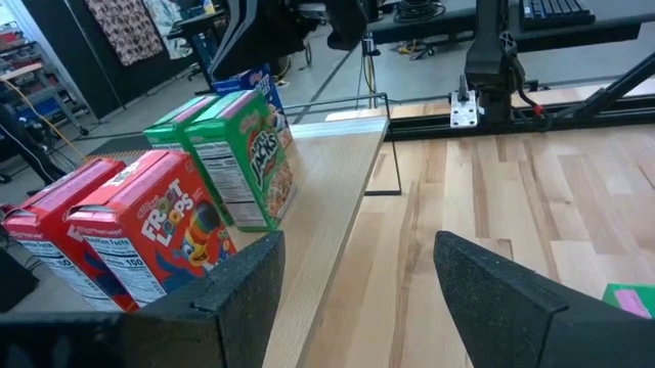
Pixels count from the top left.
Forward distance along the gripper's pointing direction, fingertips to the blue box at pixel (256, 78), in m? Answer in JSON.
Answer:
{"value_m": 0.339}
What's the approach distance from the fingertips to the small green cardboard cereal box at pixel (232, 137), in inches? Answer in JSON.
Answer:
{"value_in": 7.3}
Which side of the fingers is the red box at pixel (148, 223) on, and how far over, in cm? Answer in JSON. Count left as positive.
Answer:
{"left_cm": 12.2}
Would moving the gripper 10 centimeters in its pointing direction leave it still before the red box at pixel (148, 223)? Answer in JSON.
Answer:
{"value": false}
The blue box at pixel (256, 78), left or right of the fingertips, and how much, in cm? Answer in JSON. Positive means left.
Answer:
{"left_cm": 10.4}
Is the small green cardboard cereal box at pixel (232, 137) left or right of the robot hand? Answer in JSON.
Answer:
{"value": "left"}
